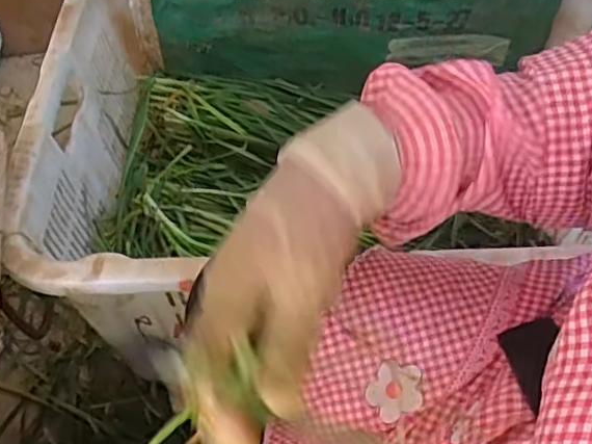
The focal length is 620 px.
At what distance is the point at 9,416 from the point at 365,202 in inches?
27.88

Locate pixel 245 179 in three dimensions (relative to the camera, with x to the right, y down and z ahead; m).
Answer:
(-0.067, -0.058, 0.840)

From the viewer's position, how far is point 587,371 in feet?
0.749

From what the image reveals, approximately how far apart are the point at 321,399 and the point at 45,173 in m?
0.368

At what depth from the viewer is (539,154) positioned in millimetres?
315

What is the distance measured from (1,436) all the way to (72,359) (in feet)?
0.394

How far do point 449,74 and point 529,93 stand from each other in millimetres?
44

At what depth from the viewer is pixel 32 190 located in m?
0.576

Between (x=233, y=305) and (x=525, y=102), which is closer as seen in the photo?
(x=233, y=305)

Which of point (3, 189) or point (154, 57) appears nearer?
point (3, 189)

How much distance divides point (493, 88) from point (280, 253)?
140 millimetres

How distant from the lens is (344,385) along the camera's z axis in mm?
388

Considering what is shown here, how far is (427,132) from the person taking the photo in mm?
301

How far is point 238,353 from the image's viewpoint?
0.275 m

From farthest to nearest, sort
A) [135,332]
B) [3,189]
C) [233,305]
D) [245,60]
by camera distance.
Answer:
[245,60] → [135,332] → [3,189] → [233,305]

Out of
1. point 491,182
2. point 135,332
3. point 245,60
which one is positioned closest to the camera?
point 491,182

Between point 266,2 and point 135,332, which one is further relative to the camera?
point 266,2

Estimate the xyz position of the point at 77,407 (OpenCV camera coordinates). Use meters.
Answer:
(-0.271, 0.229, 0.791)

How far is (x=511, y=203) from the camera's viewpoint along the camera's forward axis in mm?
347

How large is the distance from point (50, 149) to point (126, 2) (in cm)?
26.6

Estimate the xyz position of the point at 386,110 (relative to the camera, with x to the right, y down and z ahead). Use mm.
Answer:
(46, -56, 308)

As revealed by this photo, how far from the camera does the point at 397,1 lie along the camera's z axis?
783 millimetres

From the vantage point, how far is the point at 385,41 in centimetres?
84.8
